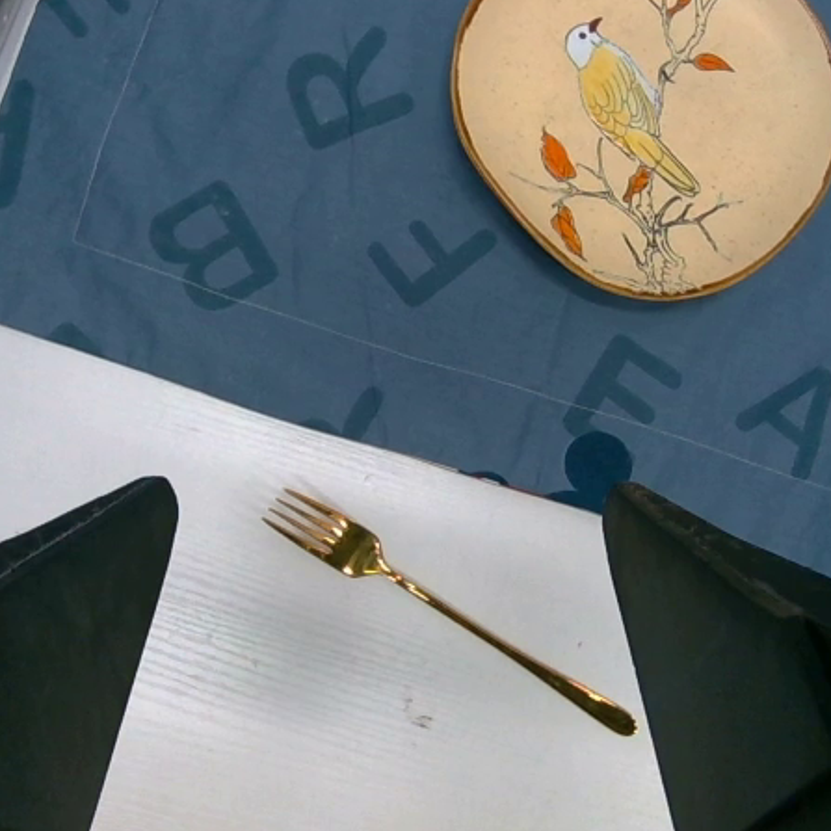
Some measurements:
Operator: To look directly at the blue cloth at (227,199), should a person facing the camera head-on turn right or left?
(a) left
(b) right
Robot: (b) right
Operator: Going by the picture, should the bird plate at (649,103) be shifted right or left to make it less off-centre?
(a) right
(b) left
Robot: (b) left
Operator: Which side, left or right, should the arm veer to avoid clipping the bird plate at (649,103)?
(a) right
(b) left
Robot: (b) left
Operator: Splitting the photo down the middle, which half would be safe to throw away if the part of the blue cloth at (227,199) is needed, right or left?
(a) right
(b) left
Robot: (a) right
